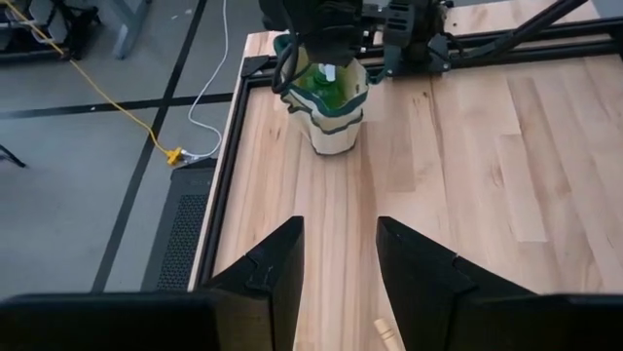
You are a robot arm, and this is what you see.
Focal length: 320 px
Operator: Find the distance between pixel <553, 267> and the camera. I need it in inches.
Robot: 17.3
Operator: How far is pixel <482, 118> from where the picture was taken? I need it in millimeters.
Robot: 569
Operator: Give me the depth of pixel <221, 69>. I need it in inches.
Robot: 81.2
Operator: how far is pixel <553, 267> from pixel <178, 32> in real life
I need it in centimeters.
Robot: 264.4
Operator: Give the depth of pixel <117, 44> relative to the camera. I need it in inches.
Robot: 92.2
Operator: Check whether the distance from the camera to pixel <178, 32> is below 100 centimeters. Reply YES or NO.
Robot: NO
